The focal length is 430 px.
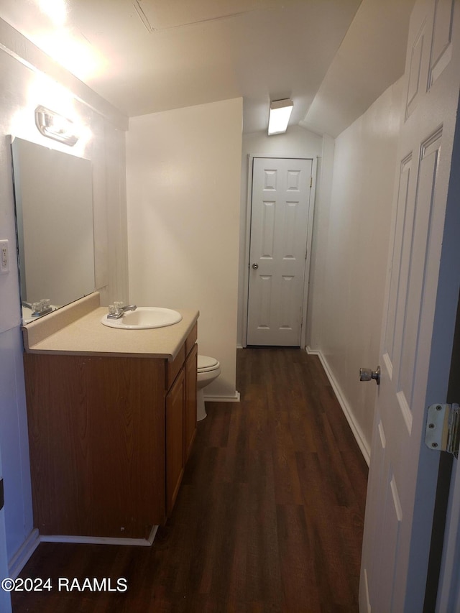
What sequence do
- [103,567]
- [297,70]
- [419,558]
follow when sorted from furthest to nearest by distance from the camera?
[297,70] → [103,567] → [419,558]

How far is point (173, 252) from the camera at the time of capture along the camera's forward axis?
3.21 m

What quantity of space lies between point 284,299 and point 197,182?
198 centimetres

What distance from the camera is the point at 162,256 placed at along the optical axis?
10.5 feet

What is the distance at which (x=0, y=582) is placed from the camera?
2.69 ft

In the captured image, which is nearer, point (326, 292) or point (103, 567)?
point (103, 567)

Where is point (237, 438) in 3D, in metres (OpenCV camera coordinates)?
(0.05, 0.86, 2.85)

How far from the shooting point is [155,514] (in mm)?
1867

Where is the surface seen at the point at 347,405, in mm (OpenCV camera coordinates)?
(871, 735, 3223)

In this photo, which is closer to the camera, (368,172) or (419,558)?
(419,558)

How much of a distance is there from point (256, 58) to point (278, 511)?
7.54ft

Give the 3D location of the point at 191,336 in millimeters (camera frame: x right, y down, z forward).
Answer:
(-211, 165, 2381)

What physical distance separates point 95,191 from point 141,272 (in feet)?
2.73

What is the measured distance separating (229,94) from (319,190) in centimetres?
184

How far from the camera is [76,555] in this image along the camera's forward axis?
5.99 ft

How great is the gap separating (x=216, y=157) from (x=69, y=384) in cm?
196

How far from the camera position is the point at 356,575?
1.75 metres

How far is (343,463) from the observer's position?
101 inches

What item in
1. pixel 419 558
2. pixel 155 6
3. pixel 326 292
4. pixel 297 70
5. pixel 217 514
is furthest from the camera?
pixel 326 292

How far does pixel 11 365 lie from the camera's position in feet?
5.52

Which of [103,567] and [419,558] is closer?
[419,558]

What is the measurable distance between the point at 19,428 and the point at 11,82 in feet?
4.36

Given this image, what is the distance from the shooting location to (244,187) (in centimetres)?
448
